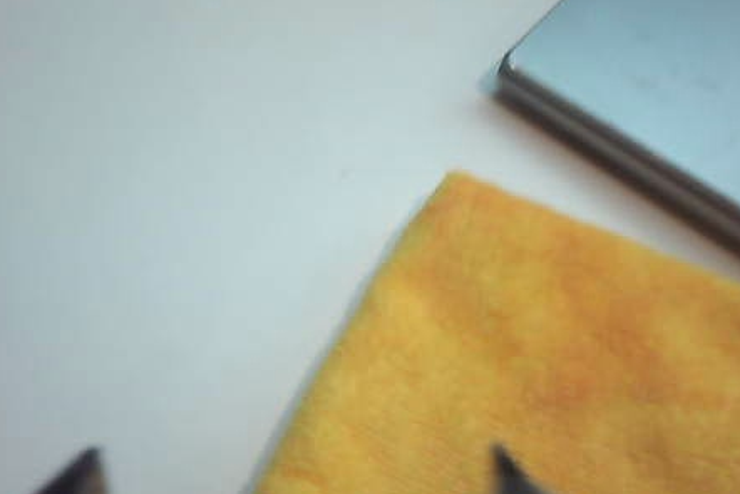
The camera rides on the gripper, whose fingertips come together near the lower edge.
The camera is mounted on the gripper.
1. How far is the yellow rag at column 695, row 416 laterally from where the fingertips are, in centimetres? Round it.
right: 10 cm
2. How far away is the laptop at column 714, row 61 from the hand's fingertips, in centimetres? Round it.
27 cm
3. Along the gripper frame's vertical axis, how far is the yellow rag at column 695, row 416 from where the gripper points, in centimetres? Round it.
down: 9 cm
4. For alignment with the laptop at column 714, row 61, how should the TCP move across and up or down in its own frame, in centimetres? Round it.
right: 15 cm, down: 3 cm
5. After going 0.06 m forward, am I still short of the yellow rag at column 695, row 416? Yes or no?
yes
